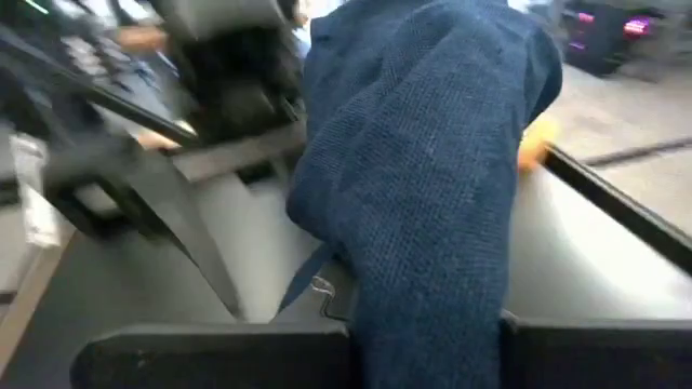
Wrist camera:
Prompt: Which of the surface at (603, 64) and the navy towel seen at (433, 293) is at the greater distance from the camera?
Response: surface at (603, 64)

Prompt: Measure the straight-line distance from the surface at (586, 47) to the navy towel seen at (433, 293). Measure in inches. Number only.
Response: 141.0

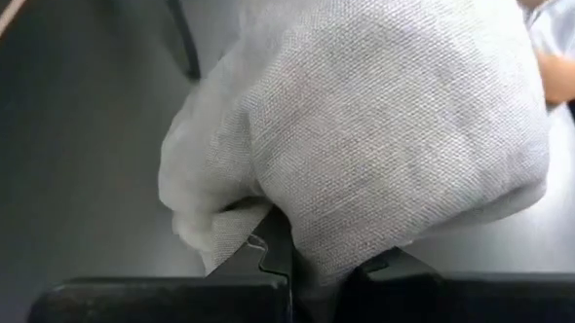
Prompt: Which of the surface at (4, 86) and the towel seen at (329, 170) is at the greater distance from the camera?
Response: surface at (4, 86)

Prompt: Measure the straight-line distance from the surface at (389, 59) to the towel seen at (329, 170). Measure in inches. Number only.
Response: 1.2

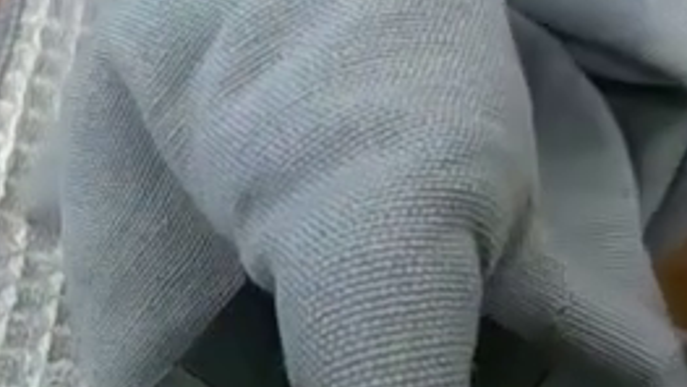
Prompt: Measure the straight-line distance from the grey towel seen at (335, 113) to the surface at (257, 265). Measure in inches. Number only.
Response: 0.7

